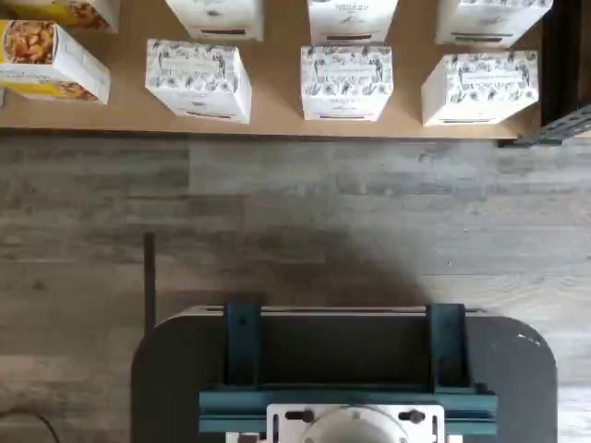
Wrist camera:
Give me the range from the camera to the point near (346,370).
Approx. 25.8in

Figure out whether the surface at (69,151) or the surface at (104,14) is nearer the camera.
The surface at (104,14)

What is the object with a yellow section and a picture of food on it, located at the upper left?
It is a packaged food box.

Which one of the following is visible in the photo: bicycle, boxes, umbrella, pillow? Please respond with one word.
Boxes

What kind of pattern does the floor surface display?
Wood-grain planks

how far the surface at (13,247) from the point near (346,370)
Approx. 26.9in

closer one? the surface at (414,95) / the white boxes near (346,81)
The white boxes near (346,81)

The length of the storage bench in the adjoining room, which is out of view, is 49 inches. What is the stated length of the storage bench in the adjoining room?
The stated length of the storage bench is 49 inches.

